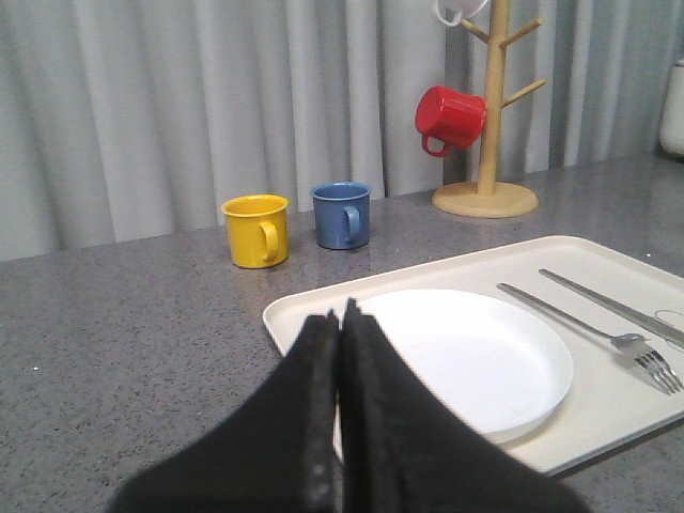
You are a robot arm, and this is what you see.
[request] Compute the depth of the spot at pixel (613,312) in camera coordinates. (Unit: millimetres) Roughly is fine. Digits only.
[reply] 472
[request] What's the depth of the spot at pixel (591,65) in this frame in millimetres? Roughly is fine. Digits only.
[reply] 925
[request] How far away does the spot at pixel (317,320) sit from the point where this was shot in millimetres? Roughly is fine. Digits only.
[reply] 118
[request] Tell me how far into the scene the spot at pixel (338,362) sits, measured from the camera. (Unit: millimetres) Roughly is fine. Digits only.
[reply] 111
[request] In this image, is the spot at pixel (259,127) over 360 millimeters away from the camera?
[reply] Yes
